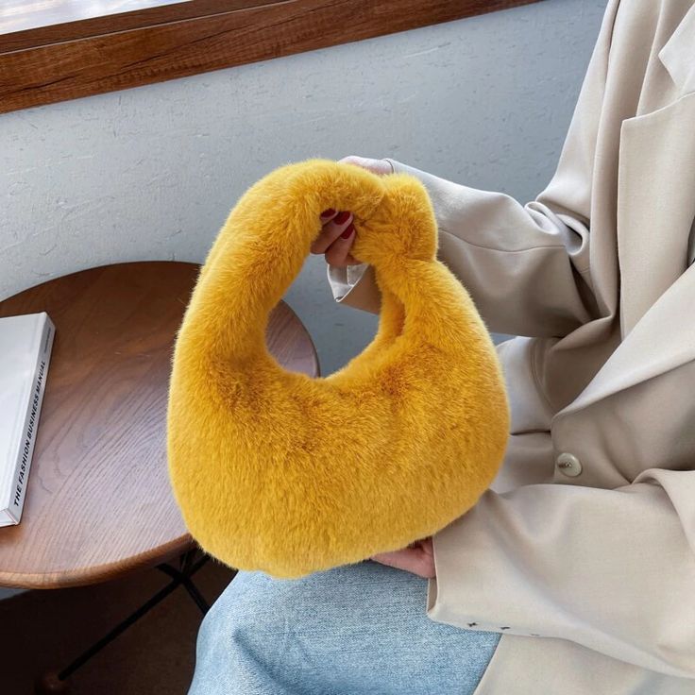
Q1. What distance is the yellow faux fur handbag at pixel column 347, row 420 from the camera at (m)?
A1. 0.665

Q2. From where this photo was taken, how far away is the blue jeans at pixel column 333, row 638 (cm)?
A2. 81.3

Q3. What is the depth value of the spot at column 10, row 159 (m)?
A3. 1.097

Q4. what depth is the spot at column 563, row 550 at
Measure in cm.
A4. 78.9

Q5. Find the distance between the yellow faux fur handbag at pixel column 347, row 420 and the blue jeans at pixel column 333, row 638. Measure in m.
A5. 0.233

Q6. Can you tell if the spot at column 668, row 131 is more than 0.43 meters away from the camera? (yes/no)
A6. yes

